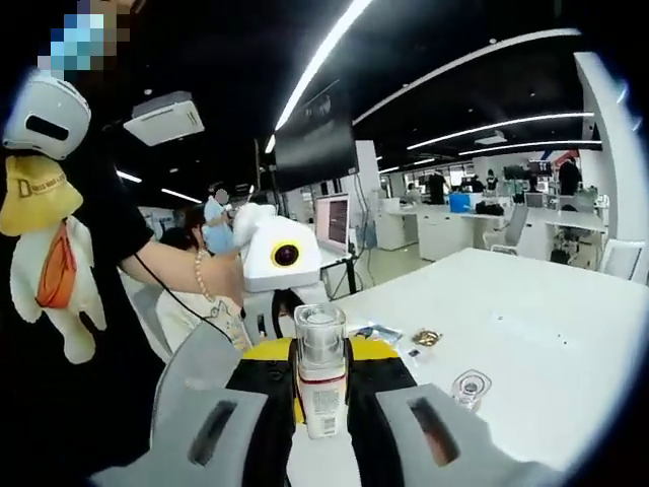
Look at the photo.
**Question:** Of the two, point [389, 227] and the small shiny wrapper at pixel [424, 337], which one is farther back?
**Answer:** Point [389, 227].

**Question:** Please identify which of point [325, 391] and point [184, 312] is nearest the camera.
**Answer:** Point [325, 391].

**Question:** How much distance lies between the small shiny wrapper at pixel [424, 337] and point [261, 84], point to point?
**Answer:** Approximately 2.95 m.

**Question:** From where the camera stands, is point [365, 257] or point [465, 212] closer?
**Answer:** Point [465, 212].

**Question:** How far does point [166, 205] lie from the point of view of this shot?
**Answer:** Approximately 4.86 m.

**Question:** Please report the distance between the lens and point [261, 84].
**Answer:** Approximately 2.08 m.

